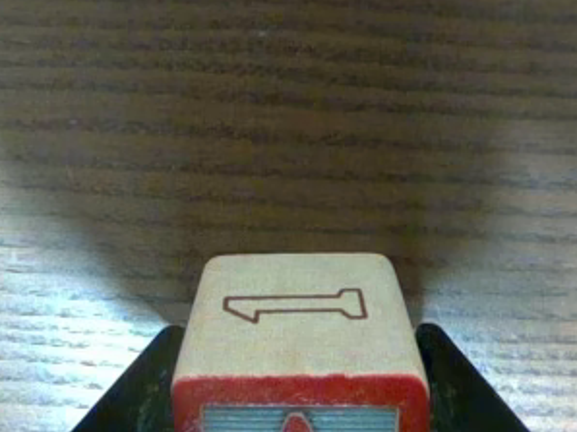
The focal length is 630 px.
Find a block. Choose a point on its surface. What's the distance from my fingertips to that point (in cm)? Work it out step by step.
Where the fingertips would meet: at (281, 365), depth ≈ 9.5 cm
Block: at (297, 384), depth ≈ 6.9 cm
Forward = object depth − fingertip depth = 6.9 − 9.5 = -2.6 cm
Right of the fingertips ≈ 0.2 cm
Down from the fingertips ≈ -0.7 cm
Straight-line distance = √(forward² + right² + down²) = √((-2.6)² + 0.2² + (-0.7)²) = 2.7 cm
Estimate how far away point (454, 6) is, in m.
0.088
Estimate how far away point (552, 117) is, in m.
0.092
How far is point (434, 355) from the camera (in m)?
0.087
